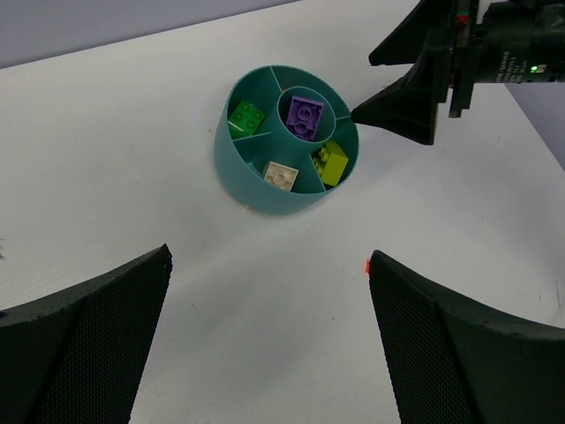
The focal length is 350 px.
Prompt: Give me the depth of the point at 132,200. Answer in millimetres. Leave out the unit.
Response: 362

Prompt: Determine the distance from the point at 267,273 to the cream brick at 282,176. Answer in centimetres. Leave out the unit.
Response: 11.3

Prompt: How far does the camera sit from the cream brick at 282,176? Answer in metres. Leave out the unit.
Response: 0.361

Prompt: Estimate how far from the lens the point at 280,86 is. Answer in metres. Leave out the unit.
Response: 0.389

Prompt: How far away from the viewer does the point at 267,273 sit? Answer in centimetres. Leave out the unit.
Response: 39.4

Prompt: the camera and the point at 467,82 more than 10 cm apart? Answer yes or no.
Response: Yes

